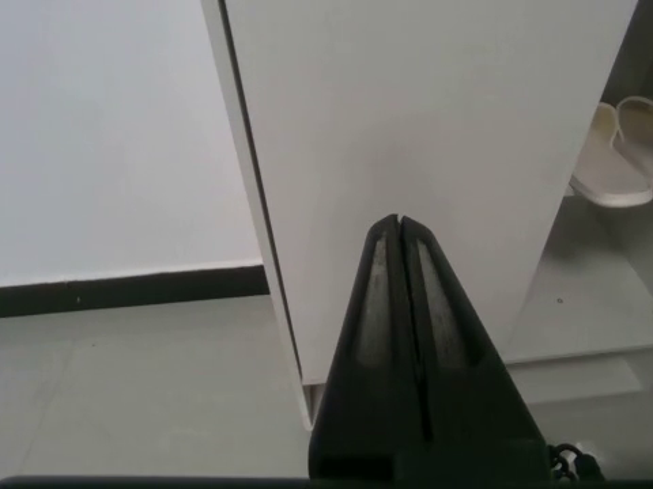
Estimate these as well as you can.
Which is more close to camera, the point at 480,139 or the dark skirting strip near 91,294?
the point at 480,139
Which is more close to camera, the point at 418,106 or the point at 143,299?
the point at 418,106
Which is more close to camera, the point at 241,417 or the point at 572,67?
the point at 572,67
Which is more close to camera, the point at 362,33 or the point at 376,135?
the point at 362,33
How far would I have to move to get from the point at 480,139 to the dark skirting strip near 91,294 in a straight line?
approx. 74.5 centimeters
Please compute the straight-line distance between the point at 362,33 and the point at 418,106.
approx. 6.2 centimeters
